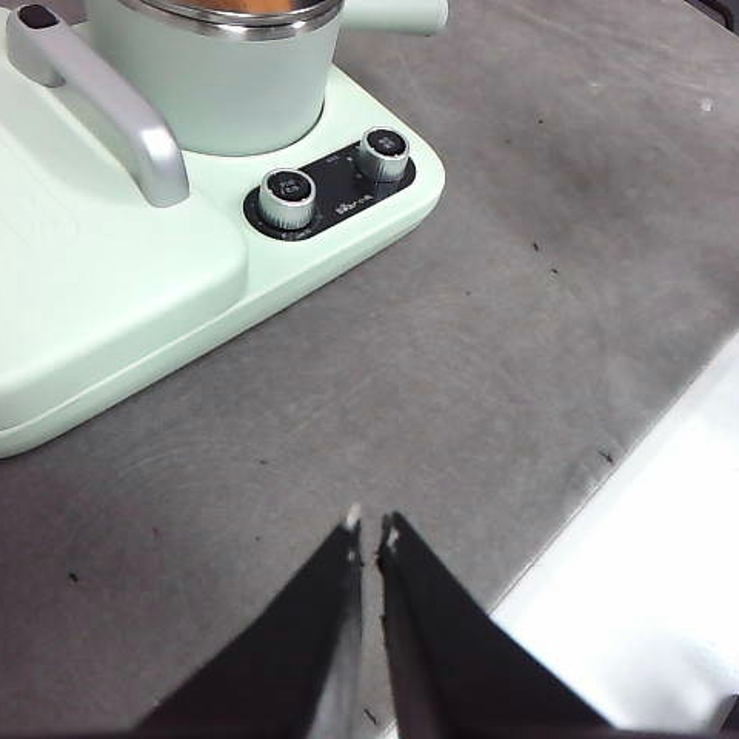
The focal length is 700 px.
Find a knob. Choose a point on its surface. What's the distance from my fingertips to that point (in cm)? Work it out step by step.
Where the fingertips would meet: at (379, 538), depth ≈ 12.3 cm
Knob: at (288, 193), depth ≈ 41.5 cm
Ahead = object depth - fingertip depth = 41.5 - 12.3 = 29.2 cm
Right of the fingertips ≈ -5.1 cm
Down from the fingertips ≈ -13.5 cm
Straight-line distance = √(ahead² + right² + down²) = √(29.2² + (-5.1)² + (-13.5)²) = 32.6 cm
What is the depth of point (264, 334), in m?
0.446
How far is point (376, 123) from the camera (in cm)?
49.6
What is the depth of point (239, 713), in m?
0.069
